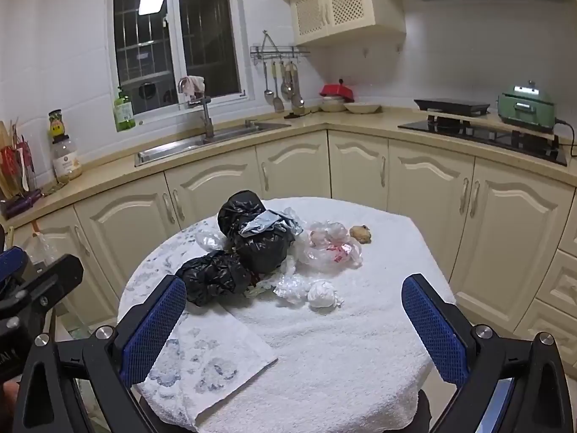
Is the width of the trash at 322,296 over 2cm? yes
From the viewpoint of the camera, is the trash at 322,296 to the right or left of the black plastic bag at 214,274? right
